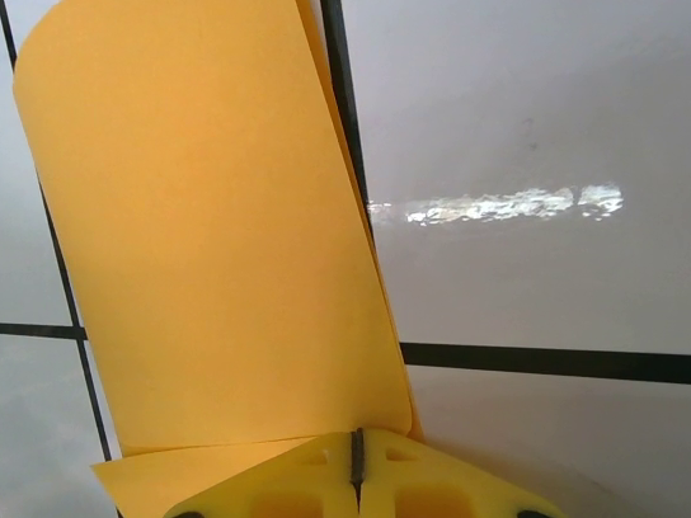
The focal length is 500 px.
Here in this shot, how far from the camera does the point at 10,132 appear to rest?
0.465ft

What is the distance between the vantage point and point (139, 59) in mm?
106

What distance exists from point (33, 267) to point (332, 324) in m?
0.11

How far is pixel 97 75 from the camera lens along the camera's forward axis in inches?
4.49

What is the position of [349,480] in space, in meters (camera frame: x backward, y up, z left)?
(-0.070, -0.032, -0.001)

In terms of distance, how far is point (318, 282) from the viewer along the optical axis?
0.09 m

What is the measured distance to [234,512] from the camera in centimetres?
6.3

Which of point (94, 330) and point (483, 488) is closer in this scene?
point (483, 488)

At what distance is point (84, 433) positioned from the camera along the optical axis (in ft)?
0.50

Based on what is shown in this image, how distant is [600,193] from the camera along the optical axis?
0.214 ft

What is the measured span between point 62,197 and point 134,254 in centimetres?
3.0

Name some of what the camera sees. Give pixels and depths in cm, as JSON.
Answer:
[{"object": "paper", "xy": [208, 219], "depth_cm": 10.4}]

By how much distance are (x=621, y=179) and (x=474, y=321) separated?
0.03m

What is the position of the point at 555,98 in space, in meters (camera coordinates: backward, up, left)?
(-0.066, 0.021, -0.028)

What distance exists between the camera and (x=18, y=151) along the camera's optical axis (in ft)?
0.46

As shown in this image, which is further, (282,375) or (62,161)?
(62,161)

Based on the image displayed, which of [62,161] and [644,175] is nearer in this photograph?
[644,175]
